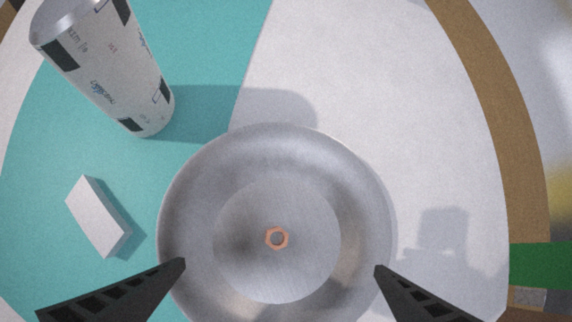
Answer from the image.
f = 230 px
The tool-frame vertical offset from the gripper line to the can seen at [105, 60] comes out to 0.103 m up.
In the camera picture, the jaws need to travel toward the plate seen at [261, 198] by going up.
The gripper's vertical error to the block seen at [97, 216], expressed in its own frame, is 0.009 m up.
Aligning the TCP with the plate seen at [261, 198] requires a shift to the left.
